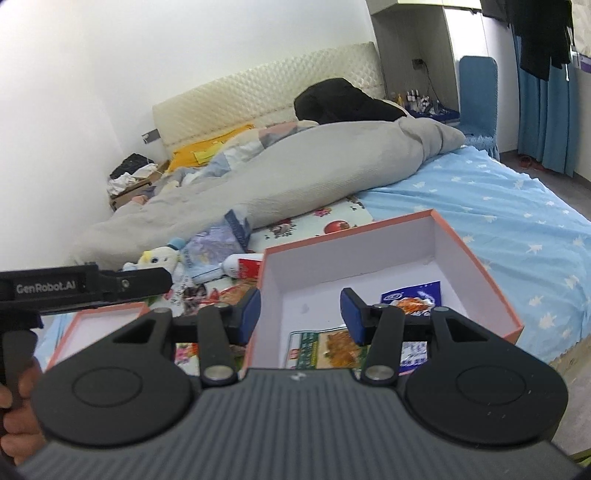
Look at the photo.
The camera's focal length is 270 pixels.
what is distance of the green snack packet @ (x=325, y=347) to the camera
Use centimetres. Write numbers in words.
Forty-two centimetres.
Tell me the distance from the viewpoint to the orange-rimmed white box @ (x=474, y=261). Use centimetres. Write numbers in words.
Thirty-four centimetres.
Please tell me the depth of the box lid @ (x=100, y=325) as seen from the camera. Use centimetres. Write numbers in words.
Fifty-nine centimetres.
Along the viewing direction, how far away is point (x=285, y=48)? Use centimetres. Write numbers in words.
One hundred seventy-five centimetres.
What distance is the plush toy @ (x=159, y=259) from the camera at? Use centimetres. Write numbers in words.
Sixty-four centimetres.
How far into the scene is the blue-and-white snack packet @ (x=414, y=295), counting from the camera? Use centimetres. Write numbers in words.
Forty-four centimetres.
Say how far the box lid @ (x=100, y=325) is from point (x=111, y=43). Use centimetres. Write numbers in words.
Two hundred thirty centimetres.
